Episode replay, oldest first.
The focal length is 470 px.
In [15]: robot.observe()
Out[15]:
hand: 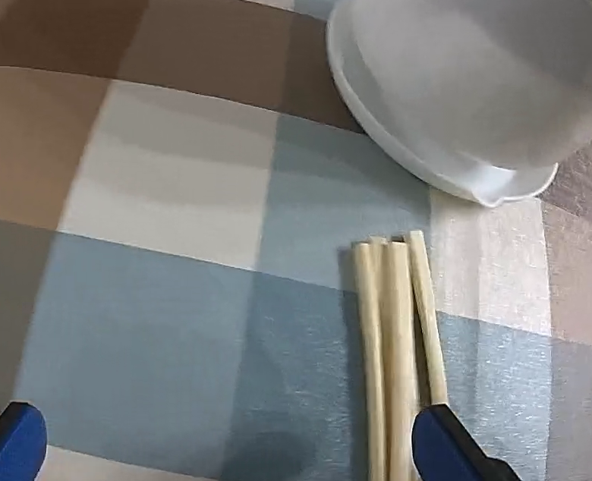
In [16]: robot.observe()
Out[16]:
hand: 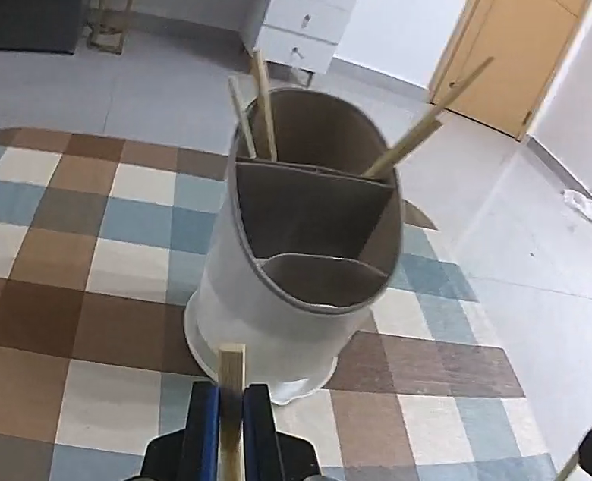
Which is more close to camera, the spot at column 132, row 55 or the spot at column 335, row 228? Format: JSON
{"result": "spot at column 335, row 228"}
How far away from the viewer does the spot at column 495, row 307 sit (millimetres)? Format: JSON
{"result_mm": 1203}
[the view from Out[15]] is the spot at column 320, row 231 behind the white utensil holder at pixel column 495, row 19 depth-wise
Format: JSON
{"result": true}
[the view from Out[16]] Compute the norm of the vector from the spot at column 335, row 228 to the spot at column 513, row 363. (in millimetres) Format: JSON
{"result_mm": 965}
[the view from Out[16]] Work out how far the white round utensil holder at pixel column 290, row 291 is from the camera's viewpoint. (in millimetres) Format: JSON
{"result_mm": 256}
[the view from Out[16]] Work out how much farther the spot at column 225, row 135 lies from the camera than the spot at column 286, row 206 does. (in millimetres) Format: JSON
{"result_mm": 1100}
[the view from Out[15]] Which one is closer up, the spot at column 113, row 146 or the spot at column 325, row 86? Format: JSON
{"result": "spot at column 113, row 146"}
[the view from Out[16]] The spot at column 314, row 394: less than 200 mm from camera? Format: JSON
{"result": false}
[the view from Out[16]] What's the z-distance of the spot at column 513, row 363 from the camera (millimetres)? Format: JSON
{"result_mm": 1047}
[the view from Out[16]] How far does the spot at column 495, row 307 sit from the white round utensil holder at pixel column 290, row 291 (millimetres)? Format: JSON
{"result_mm": 1109}
